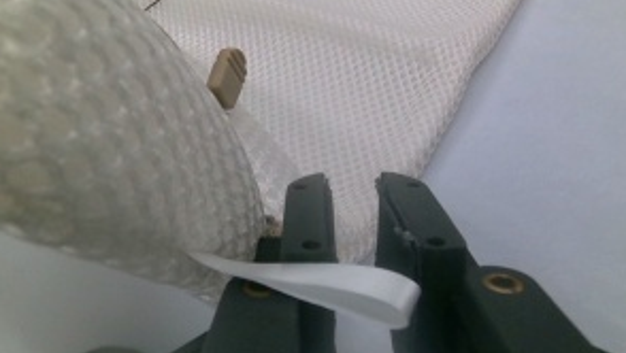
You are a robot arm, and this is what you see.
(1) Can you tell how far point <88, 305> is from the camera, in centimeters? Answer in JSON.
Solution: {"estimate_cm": 15.6}
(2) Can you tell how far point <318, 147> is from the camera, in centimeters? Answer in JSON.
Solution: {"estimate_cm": 18.6}
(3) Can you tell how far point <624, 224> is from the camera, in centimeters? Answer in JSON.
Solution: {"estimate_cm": 15.6}
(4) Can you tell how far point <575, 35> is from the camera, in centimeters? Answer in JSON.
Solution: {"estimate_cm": 22.4}
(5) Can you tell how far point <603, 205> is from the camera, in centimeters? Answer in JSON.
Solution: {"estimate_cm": 16.2}
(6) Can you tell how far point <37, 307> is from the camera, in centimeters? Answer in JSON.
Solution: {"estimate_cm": 15.7}
